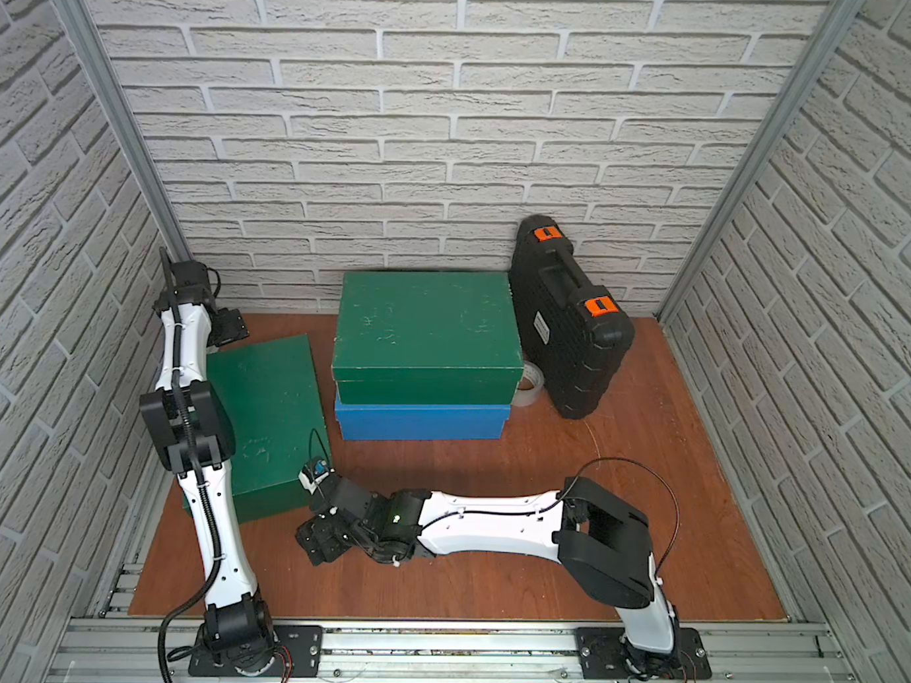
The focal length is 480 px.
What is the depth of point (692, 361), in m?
1.160
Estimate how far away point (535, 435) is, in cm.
101.3
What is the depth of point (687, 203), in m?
1.035
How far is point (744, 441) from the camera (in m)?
0.981
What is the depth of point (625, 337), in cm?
83.0
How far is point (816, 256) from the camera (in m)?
0.799
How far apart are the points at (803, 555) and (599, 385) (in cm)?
44.1
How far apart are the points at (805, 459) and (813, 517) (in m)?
0.096
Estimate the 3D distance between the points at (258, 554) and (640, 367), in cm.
92.2
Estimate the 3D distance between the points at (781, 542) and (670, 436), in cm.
25.6
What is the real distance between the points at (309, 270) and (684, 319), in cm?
94.4
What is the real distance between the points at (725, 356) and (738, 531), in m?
0.363
